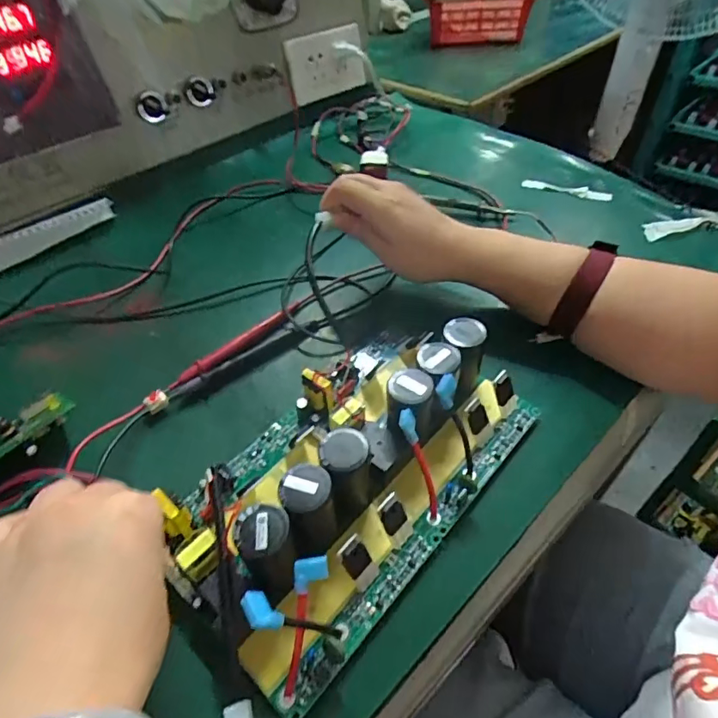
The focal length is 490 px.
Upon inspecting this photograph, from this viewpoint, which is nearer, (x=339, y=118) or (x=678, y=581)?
(x=678, y=581)

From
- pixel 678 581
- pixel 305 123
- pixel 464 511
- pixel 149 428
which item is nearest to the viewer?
pixel 464 511

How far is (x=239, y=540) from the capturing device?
24.5 centimetres

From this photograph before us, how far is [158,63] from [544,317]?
0.468 metres

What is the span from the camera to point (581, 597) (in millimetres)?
458

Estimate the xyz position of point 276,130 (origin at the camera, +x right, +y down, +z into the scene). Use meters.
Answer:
(-0.100, -0.277, 0.596)

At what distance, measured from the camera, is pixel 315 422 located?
0.340 metres

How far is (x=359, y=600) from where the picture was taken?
0.890 feet

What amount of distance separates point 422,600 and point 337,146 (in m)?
0.528

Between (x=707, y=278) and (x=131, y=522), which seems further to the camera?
(x=707, y=278)

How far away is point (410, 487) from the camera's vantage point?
0.318 metres

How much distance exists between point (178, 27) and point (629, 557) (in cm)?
68.3

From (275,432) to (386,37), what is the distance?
0.854 m

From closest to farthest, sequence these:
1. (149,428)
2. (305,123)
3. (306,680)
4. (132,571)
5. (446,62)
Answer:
(132,571) < (306,680) < (149,428) < (305,123) < (446,62)

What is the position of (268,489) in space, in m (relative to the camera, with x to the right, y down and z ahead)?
(-0.059, 0.085, 0.320)

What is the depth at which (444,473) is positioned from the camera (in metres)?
0.323

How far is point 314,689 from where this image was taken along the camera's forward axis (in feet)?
0.803

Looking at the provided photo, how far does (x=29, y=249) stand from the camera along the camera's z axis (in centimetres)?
47.8

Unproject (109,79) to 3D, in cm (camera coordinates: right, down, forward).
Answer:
(-25.0, -28.0, 49.3)

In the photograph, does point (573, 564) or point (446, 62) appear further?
point (446, 62)

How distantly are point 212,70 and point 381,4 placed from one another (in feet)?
1.467

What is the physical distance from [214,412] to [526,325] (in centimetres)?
25.5

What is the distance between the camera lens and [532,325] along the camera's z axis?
15.72 inches
